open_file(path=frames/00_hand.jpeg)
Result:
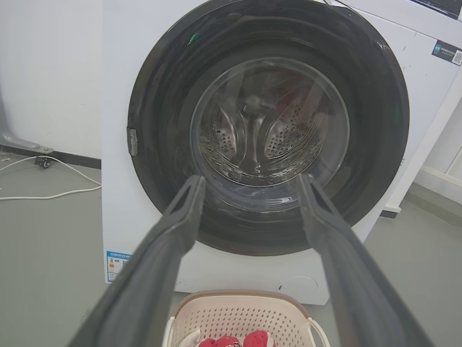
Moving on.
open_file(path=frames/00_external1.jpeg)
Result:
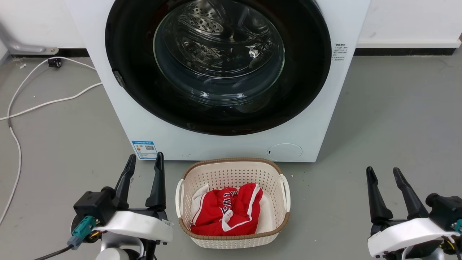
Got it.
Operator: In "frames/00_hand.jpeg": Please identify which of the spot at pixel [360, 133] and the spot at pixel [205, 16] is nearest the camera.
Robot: The spot at pixel [205, 16].
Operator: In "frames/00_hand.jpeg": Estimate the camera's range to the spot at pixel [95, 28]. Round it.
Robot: 0.85 m.
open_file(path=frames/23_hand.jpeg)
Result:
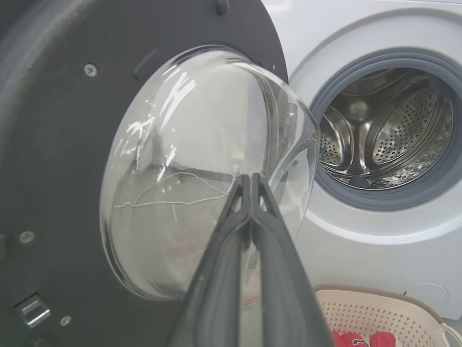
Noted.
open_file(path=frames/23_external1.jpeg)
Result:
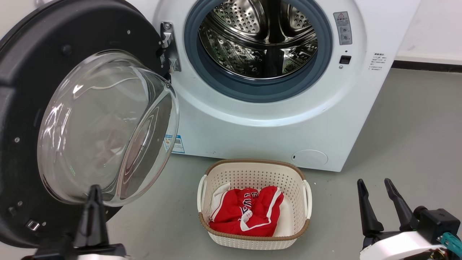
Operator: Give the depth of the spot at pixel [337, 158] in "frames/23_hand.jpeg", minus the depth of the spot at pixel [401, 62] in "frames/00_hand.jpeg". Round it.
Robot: 0.50 m.
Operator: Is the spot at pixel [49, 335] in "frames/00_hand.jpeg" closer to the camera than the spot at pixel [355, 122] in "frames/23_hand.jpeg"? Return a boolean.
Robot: True
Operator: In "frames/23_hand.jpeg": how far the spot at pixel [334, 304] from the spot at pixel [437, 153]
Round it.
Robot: 0.42 m.
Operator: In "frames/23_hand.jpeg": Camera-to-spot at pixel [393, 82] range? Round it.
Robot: 0.71 m.
